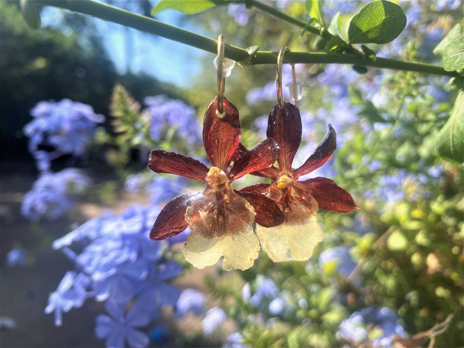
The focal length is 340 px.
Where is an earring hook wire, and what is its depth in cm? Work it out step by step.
Position in the image: (221, 74)
Endpoints: (221, 35), (221, 114)
Span in the image = 114 - 35 = 79 px
Physical span ≈ 2.1 cm
Distance = focal length * physical span / span in the image = 340 * 2.1 / 79 = 9.0 cm
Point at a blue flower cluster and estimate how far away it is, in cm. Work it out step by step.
Position in the image: (61, 128)
Endpoints: (29, 140), (100, 114)
Span in the image = sqrt((100 - 29)^2 + (140 - 114)^2) = 76 px
Physical span ≈ 7.3 cm
Distance = focal length * physical span / span in the image = 340 * 7.3 / 76 = 32.7 cm
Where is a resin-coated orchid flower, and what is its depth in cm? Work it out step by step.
Position in the image: (218, 198)
Endpoints: (212, 263), (223, 99)
Span in the image = sqrt((223 - 212)^2 + (263 - 99)^2) = 164 px
Physical span ≈ 4.5 cm
Distance = focal length * physical span / span in the image = 340 * 4.5 / 164 = 9.3 cm
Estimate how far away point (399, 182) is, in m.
0.30
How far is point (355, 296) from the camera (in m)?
0.29
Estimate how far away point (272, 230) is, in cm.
10.2
